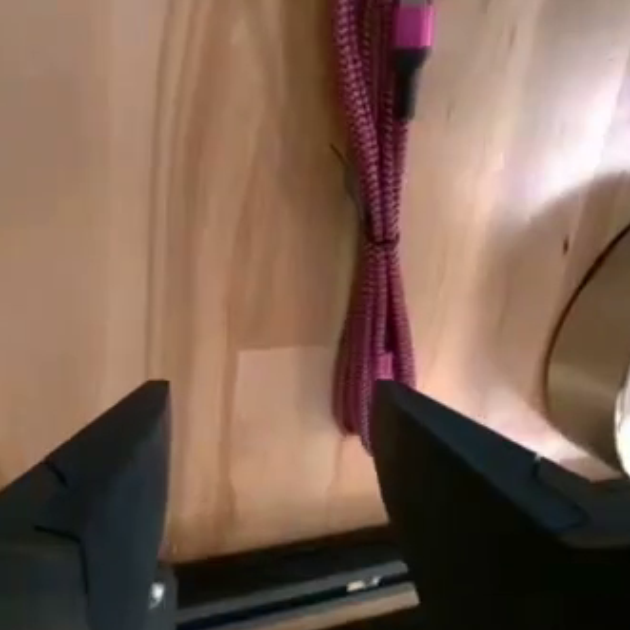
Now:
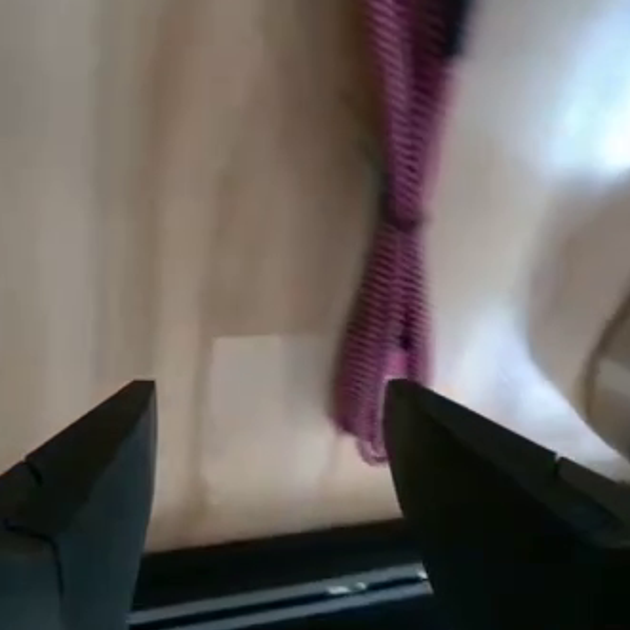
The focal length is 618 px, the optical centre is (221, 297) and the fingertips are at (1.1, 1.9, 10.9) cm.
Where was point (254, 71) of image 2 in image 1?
[259, 126]
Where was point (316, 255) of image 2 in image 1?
[316, 275]
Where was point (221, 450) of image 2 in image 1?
[246, 457]
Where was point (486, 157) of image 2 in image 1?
[437, 196]
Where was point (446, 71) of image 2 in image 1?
[402, 126]
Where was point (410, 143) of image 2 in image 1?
[381, 172]
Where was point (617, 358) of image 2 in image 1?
[561, 361]
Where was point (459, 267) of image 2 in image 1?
[426, 288]
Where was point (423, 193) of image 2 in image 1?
[395, 216]
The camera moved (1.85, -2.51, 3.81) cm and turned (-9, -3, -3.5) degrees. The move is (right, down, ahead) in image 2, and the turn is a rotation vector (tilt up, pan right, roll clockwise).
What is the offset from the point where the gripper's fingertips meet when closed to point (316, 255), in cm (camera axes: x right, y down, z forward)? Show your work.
Match in image 1: (316, 275)
Lens distortion: small
With the camera's turn undone = (316, 275) rotated by (9, 3, 3.5) degrees = (356, 183)
Parallax in y = 183 - 255 = -72 px
Pixels from centre = 183 - 297 = -114 px
Depth = (focal length * move down - pixels from centre * move ahead) / parallax = (618 * (-2.51) - (-114) * 3.81) / (-72) = (-1551.18 - (-434.34)) / (-72) = -1116.84 / (-72) = 15.5 cm
Right of the camera = (x - centre x) * depth / focal length = (316 - 221) * 15.5 / 618 = 2.4 cm
Down from the camera = (y - centre y) * depth / focal length = (255 - 297) * 15.5 / 618 = -1.1 cm
Offset = (right, down, depth) - fingertips = (2.4, -1.1, 15.5) - (1.1, 1.9, 10.9) = (1.3, -3.0, 4.6) cm
If I closed now, would that point be between the fingertips? no
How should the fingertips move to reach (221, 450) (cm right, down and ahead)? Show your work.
Match in image 1: (246, 457)
Lens distortion: small
With the camera's turn undone = (246, 457) rotated by (9, 3, 3.5) degrees = (271, 359)
Parallax in y = 359 - 450 = -91 px
Pixels from centre = 359 - 297 = 62 px
Depth = (focal length * move down - pixels from centre * move ahead) / parallax = (618 * (-2.51) - 62 * 3.81) / (-91) = (-1551.18 - 236.22) / (-91) = -1787.4 / (-91) = 19.6 cm
Right of the camera = (x - centre x) * depth / focal length = (221 - 221) * 19.6 / 618 = 0.0 cm
Down from the camera = (y - centre y) * depth / focal length = (450 - 297) * 19.6 / 618 = 4.9 cm
Offset = (right, down, depth) - fingertips = (0.0, 4.9, 19.6) - (1.1, 1.9, 10.9) = (-1.1, 3.0, 8.7) cm
If I closed now, would that point be between the fingertips? no
